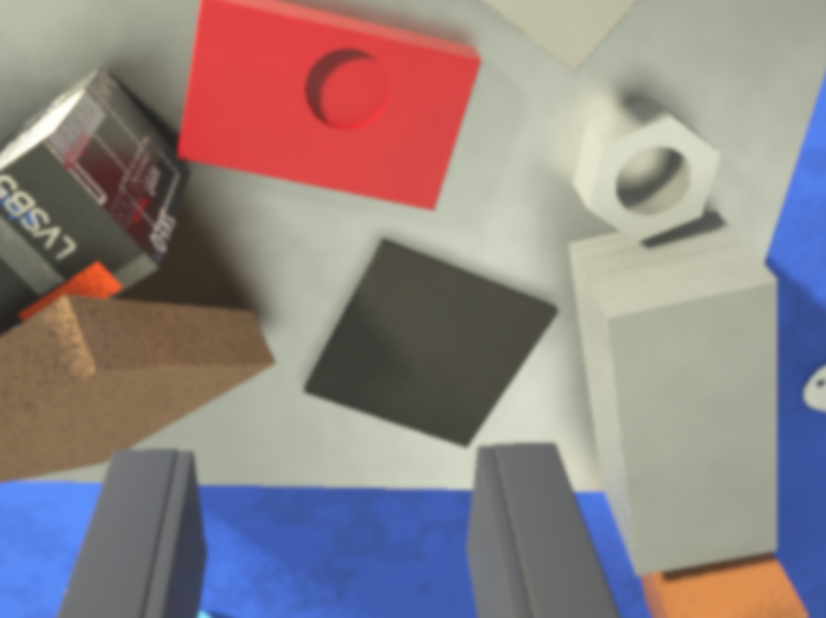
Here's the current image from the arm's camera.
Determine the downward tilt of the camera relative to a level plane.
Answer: 57 deg
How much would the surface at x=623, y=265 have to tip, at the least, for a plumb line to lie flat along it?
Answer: 0 deg
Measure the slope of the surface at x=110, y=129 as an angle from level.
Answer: 90 deg
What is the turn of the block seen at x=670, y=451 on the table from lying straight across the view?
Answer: 78 deg
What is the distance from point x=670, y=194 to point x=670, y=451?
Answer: 9 cm
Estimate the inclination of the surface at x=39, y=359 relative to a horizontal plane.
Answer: 41 deg
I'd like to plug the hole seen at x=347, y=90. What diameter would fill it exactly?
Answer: 3 cm
